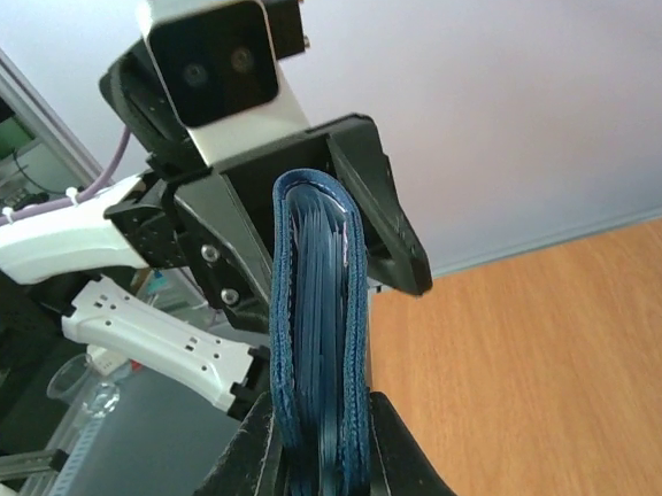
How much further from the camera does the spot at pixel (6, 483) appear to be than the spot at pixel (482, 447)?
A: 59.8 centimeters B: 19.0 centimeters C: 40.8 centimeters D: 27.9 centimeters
D: 27.9 centimeters

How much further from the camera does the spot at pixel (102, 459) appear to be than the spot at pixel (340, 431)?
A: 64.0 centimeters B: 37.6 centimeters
A: 64.0 centimeters

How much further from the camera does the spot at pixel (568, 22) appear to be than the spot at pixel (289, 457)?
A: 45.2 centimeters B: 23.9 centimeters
A: 45.2 centimeters

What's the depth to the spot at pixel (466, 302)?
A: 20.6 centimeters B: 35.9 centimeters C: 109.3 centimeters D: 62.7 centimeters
D: 62.7 centimeters

